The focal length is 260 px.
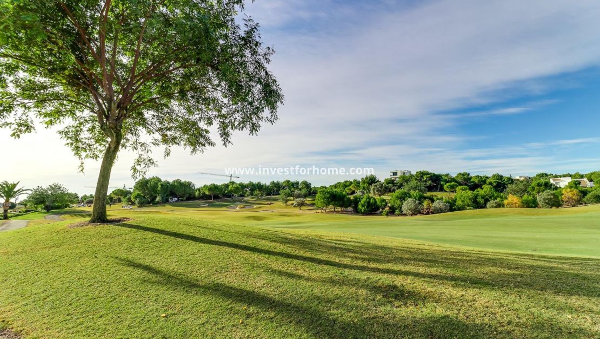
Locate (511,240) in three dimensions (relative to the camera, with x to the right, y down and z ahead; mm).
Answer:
(12785, 4273, 15562)

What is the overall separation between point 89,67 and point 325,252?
12.6 metres

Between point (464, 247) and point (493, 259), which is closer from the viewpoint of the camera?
point (493, 259)

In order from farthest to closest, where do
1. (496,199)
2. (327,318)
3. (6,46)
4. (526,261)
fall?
1. (496,199)
2. (6,46)
3. (526,261)
4. (327,318)

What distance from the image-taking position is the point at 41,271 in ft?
22.7

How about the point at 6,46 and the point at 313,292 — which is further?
the point at 6,46

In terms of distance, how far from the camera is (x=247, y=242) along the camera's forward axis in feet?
29.2

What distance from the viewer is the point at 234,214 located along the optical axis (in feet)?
164

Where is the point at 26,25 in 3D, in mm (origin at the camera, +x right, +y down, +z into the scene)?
(-8188, -4317, 7699)

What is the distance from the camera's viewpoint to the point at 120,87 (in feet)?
40.8

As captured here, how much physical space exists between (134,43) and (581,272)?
18.0m

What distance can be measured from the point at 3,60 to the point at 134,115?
5.31 m

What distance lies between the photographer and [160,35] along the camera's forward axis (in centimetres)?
956

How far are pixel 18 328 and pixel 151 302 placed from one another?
2212mm

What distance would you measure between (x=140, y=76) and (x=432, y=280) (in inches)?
554

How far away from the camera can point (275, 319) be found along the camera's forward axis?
181 inches

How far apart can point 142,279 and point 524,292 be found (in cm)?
848

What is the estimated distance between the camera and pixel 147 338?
4246 mm

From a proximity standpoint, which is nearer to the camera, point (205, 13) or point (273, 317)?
point (273, 317)

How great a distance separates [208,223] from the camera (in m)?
12.7

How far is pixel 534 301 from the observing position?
4840 millimetres

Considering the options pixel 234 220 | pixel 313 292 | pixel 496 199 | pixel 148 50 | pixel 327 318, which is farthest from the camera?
pixel 496 199

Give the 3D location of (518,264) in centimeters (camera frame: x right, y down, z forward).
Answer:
(605, 263, 713)
